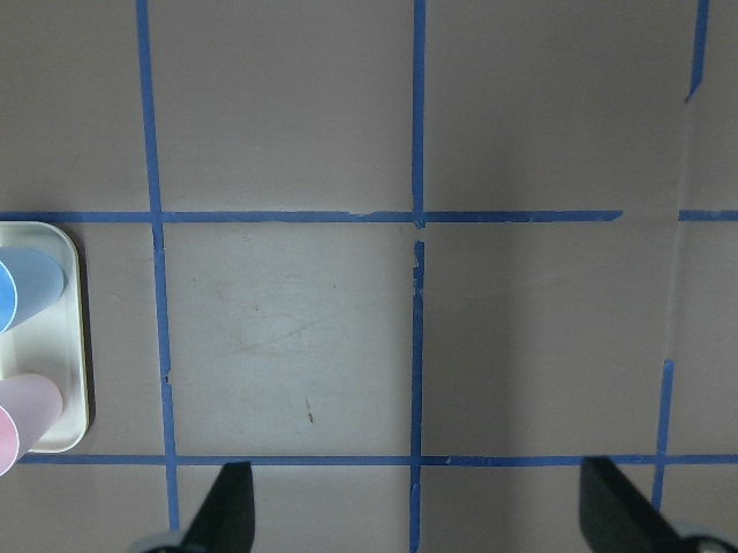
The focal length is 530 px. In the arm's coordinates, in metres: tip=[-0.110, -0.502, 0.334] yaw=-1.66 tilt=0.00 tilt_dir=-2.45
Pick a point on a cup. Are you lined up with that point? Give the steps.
Cup: at (29, 396)
Where the gripper would land: (386, 297)
Error right in the image ≈ -0.316 m
Error up in the image ≈ -0.073 m
Image right, in the arm's axes = (cos(yaw), sin(yaw)) = (cos(-1.66), sin(-1.66)) = (-0.089, -0.996)
Image up, in the arm's axes = (-sin(yaw), cos(yaw)) = (0.996, -0.089)
Move = error right × image right + error up × image up = -0.316 × (-0.089, -0.996) + (-0.073) × (0.996, -0.089) = (-0.045, 0.321) m
Target = tip + move = (-0.110, -0.502) + (-0.045, 0.321) = (-0.155, -0.181) m
Length of the move = √((-0.045)² + 0.321²) = 0.324 m
Lined up (within 0.02 m)? 0.324 ≥ 0.02, so no
